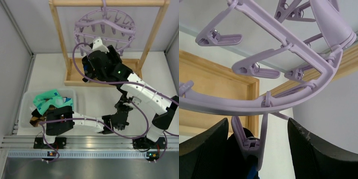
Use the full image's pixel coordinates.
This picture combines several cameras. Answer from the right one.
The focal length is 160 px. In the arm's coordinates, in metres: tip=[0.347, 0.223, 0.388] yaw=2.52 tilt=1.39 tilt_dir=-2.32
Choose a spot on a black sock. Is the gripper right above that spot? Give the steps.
Black sock: at (240, 170)
Going straight down, the gripper lands at: (257, 119)
Offset right in the image ≈ -0.001 m
Offset up in the image ≈ -0.042 m
Image right, in the arm's axes = (cos(yaw), sin(yaw)) = (cos(2.52), sin(2.52)) = (-0.813, 0.582)
Image up, in the arm's axes = (-sin(yaw), cos(yaw)) = (-0.582, -0.813)
Move = offset right × image right + offset up × image up = -0.001 × (-0.813, 0.582) + (-0.042) × (-0.582, -0.813) = (0.025, 0.034) m
Target = tip + move = (0.347, 0.223) + (0.025, 0.034) = (0.372, 0.257) m
Length of the move = √(0.025² + 0.034²) = 0.042 m
Lined up (within 0.02 m)? 0.042 ≥ 0.02, so no
